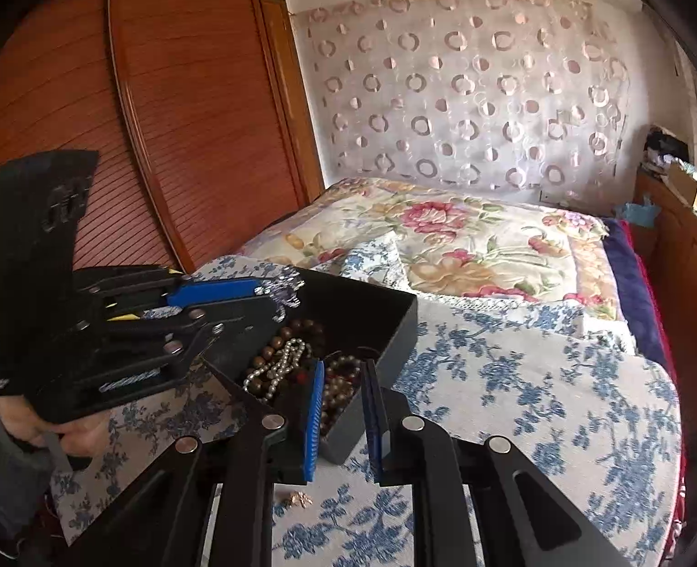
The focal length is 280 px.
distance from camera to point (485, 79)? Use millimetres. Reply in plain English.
Along the camera's viewing axis, point (485, 79) is 1291mm out.
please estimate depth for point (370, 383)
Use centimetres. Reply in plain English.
Point (370, 383) is at a depth of 10.4cm.
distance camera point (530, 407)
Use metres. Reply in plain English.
From where the picture was taken, point (530, 407) is about 0.169m away.
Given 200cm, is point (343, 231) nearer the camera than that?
Yes
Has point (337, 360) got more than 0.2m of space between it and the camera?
Yes
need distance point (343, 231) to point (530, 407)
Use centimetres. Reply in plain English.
A straight line from point (343, 231) to point (530, 407) would be 95.5cm long.
